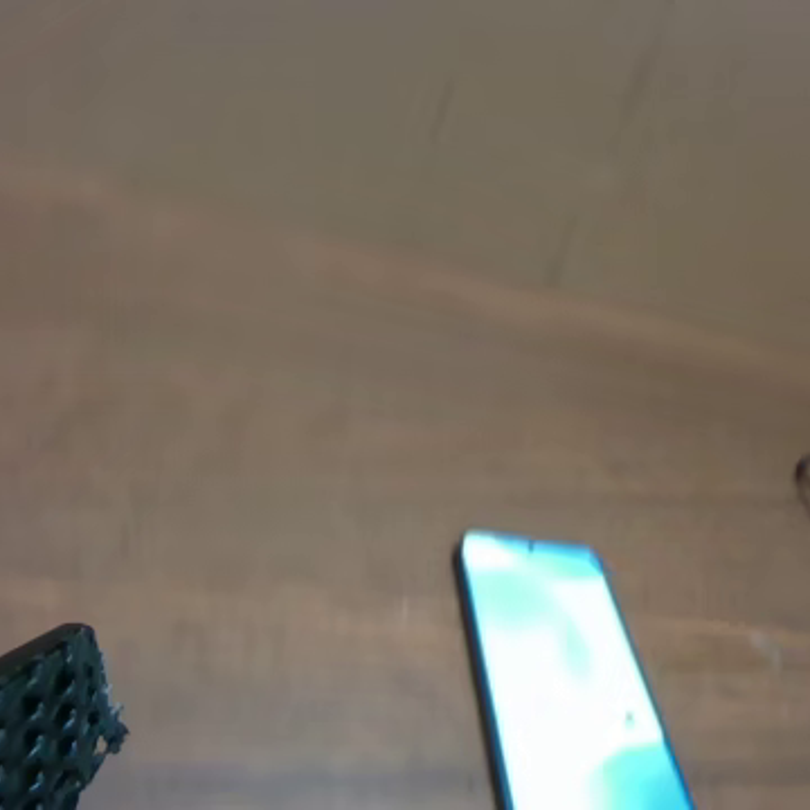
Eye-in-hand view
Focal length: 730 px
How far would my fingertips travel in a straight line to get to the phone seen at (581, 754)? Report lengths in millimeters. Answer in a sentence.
I estimate 207 millimeters.
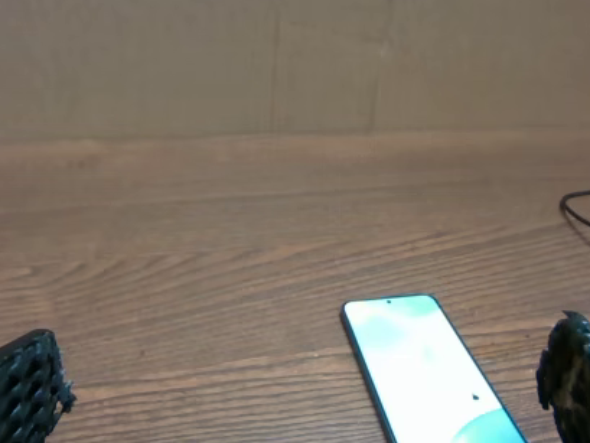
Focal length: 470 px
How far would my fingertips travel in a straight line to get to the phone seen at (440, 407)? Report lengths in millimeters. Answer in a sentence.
I estimate 225 millimeters.
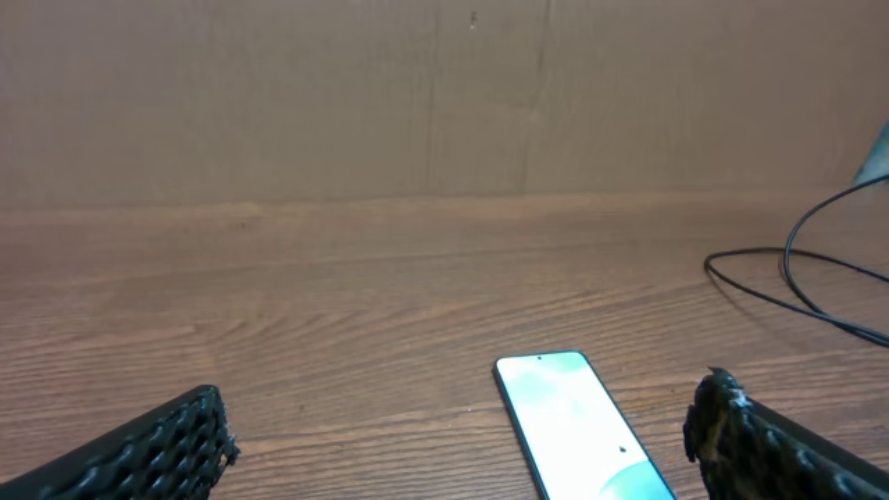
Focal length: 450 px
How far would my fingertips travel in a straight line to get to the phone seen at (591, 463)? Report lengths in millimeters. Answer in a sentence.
I estimate 223 millimeters.
